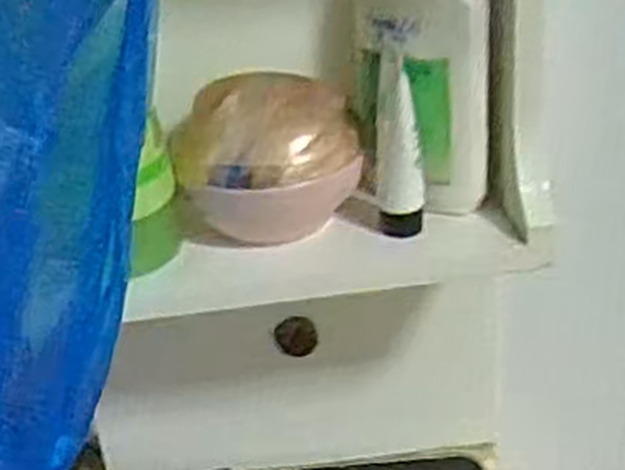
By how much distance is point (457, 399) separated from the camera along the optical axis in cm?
51.3

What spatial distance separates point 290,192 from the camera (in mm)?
387

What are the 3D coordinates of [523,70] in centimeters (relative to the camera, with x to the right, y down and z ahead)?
(7.4, -5.8, 36.7)

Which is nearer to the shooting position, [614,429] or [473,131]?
[473,131]

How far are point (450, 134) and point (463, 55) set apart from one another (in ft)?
0.098

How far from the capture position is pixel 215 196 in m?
0.384

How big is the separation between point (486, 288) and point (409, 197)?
0.121 meters

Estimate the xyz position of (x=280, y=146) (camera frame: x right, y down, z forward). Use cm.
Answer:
(-1.2, -3.2, 37.6)

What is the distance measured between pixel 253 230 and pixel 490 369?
0.170 m

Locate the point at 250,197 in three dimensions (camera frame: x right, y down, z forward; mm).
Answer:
(-23, -14, 386)

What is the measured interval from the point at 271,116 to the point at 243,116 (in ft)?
0.034

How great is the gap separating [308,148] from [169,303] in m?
0.084

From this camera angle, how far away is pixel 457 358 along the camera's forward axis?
506 mm

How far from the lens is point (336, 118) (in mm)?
383

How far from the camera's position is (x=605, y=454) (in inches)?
21.72

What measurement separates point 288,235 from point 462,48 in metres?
0.096

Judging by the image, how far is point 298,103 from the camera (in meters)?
0.381

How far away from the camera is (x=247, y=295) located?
40.6 cm

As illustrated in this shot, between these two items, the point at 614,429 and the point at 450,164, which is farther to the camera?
the point at 614,429

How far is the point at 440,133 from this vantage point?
1.275ft
